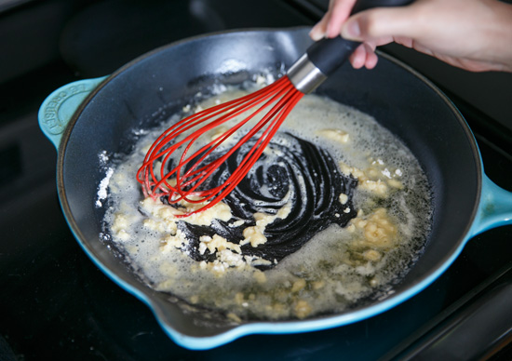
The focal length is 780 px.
### Please work out how wide the whisk wire loop at pixel (198,160) is. Tell me briefly.
Around 0.055 meters, I'd say.

### Could you tell me the width of the skillet rim at pixel (269,324)? Tell me briefly.
Looks like 0.233 meters.

### Depth-wise, which is further back, the whisk wire loop at pixel (198,160) or the skillet rim at pixel (269,324)? Tell me briefly.
The whisk wire loop, I'd say.

### Distance of the whisk wire loop at pixel (198,160) relative to the skillet rim at pixel (269,324)? Answer in a sentence.
The distance is about 0.151 meters.

